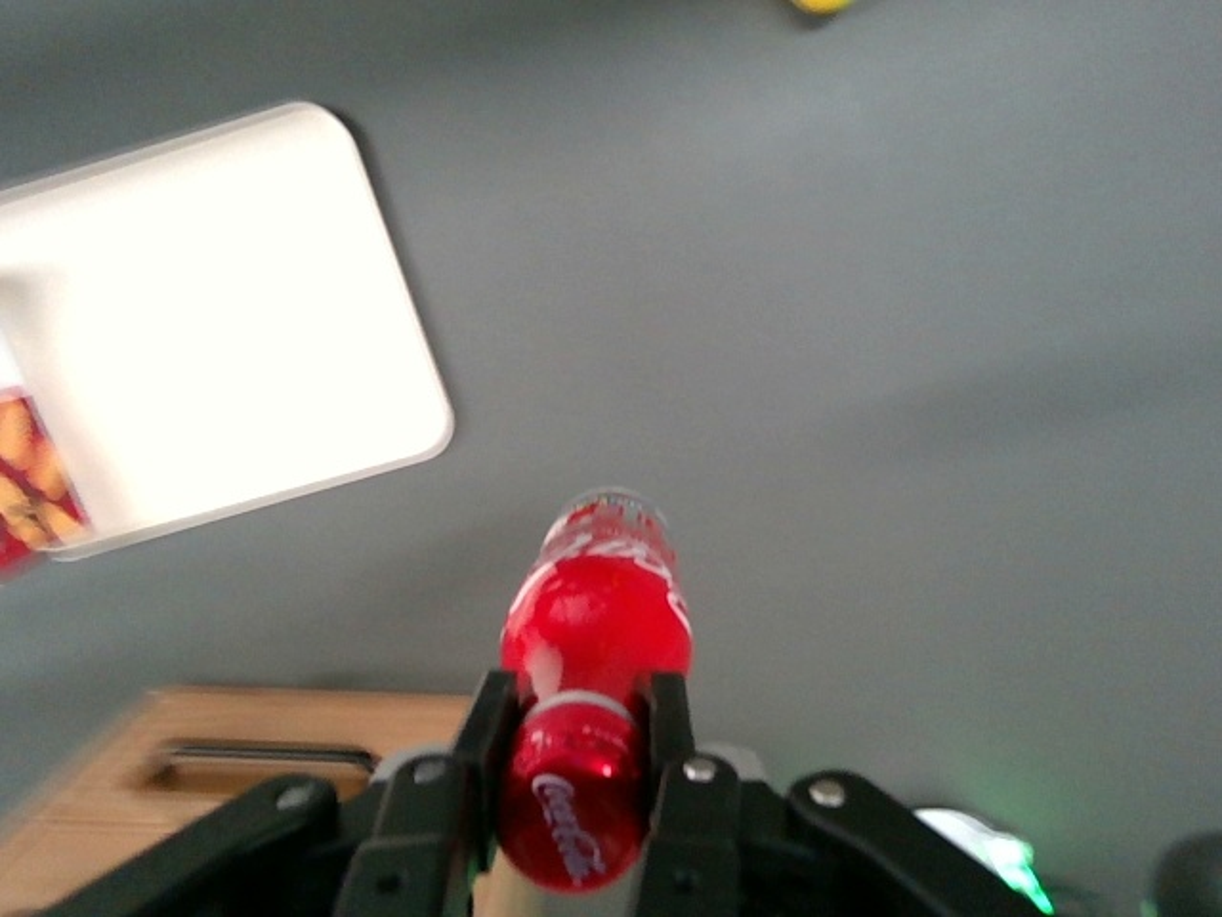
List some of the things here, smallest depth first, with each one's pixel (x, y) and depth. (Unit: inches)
white tray: [220, 321], 21.6 in
red snack package: [39, 509], 21.9 in

